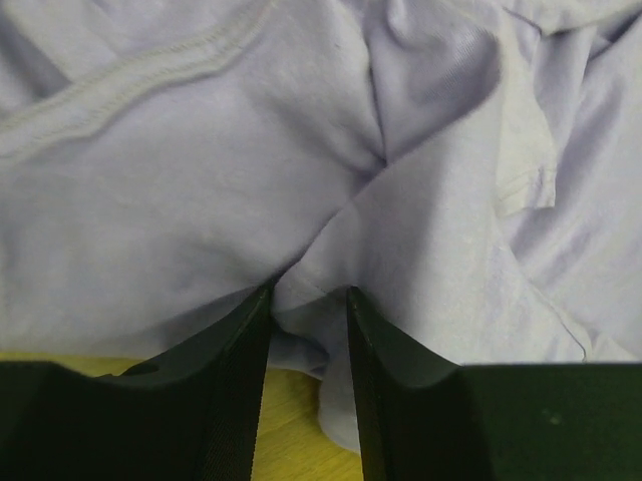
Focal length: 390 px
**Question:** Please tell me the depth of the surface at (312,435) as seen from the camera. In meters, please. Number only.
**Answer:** 0.17

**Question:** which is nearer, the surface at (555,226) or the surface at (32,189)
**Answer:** surface at (32,189)

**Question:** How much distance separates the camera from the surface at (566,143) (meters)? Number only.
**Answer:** 0.21

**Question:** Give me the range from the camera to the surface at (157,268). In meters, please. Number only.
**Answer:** 0.14

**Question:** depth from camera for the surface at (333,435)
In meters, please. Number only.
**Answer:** 0.16

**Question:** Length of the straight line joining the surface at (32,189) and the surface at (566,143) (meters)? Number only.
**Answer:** 0.24

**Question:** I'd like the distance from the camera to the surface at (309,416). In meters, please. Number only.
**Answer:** 0.17

